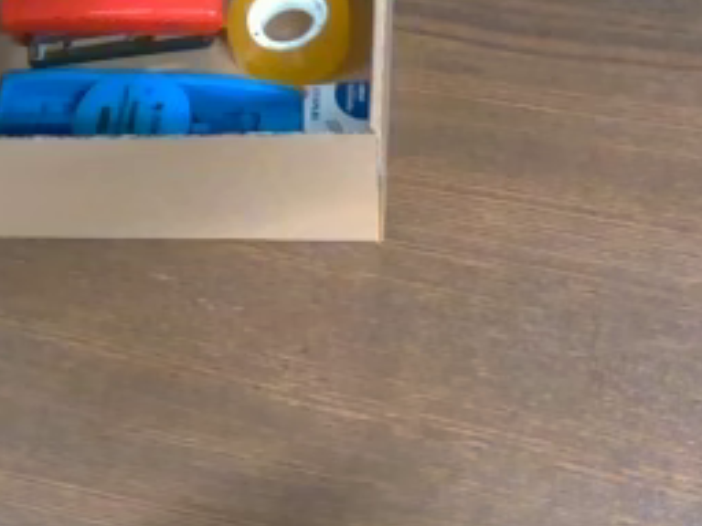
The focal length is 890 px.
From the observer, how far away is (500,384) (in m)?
0.375

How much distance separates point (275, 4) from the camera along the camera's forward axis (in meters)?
0.420

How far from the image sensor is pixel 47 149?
30.9 cm

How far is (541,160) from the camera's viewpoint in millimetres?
406

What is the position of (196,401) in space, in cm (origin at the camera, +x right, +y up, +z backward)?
(-6.7, -6.0, -37.7)

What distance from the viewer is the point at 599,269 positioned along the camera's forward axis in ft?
1.276

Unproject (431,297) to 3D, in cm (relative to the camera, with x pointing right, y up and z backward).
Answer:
(3.3, -1.5, -38.8)

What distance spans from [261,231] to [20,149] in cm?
11.5

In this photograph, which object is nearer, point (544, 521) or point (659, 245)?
point (544, 521)

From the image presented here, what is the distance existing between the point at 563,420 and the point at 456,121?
0.460 feet

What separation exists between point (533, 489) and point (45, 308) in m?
0.225

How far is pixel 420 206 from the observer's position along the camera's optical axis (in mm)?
402

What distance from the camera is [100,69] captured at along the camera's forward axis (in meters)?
0.401

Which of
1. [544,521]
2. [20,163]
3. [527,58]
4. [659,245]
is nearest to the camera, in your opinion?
[20,163]

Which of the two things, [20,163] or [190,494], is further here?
[190,494]

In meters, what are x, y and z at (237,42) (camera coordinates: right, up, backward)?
(-0.054, 0.102, -0.414)

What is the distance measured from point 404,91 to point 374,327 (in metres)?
0.113

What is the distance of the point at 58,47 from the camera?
421 millimetres

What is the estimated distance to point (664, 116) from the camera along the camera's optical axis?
0.411m

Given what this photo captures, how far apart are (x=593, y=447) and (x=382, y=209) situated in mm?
127

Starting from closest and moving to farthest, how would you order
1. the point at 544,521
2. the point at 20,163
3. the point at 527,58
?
the point at 20,163
the point at 544,521
the point at 527,58

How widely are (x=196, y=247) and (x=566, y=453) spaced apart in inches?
7.08

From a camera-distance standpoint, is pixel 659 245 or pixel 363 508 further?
pixel 659 245
